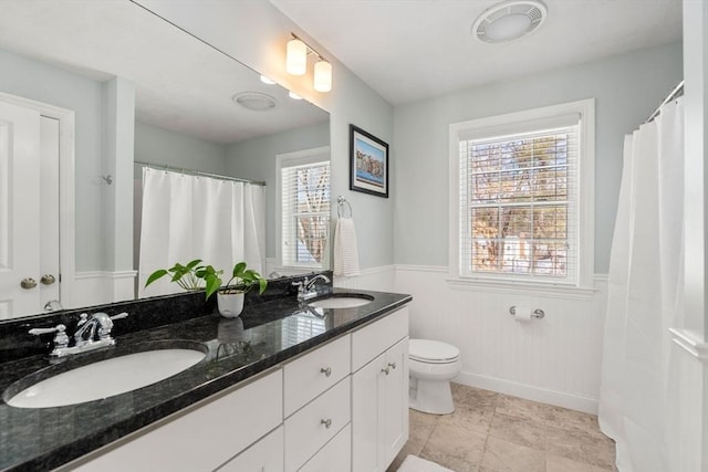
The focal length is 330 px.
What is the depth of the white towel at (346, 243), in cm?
222.5
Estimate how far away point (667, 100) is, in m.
1.796
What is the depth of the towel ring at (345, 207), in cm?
229.9
